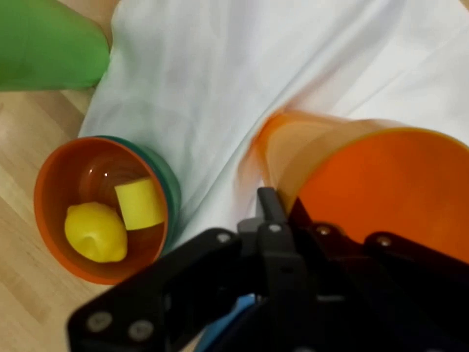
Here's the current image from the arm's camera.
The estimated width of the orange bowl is 4.7 in.
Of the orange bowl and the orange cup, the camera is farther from the orange bowl.
